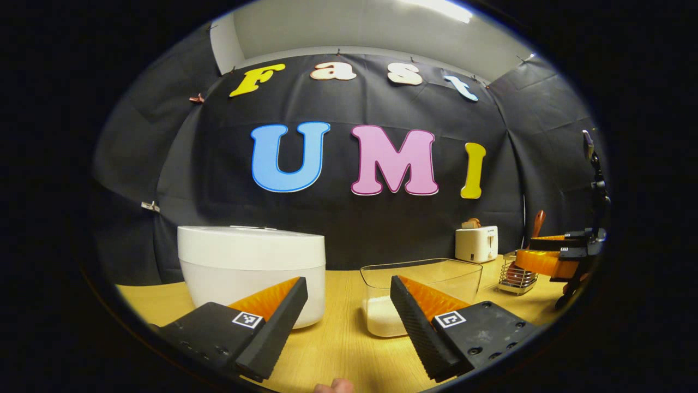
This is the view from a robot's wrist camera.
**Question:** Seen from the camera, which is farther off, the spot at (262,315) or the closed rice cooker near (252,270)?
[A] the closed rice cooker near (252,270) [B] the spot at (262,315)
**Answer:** A

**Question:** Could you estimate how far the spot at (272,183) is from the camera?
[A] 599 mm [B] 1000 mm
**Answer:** A

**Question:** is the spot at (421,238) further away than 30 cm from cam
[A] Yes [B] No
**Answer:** A

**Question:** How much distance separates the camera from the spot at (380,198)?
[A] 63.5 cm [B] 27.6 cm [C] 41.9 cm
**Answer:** A

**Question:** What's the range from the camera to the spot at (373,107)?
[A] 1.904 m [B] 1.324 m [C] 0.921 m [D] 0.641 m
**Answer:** D

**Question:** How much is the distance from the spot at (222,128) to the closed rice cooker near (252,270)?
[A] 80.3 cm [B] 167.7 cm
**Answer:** A

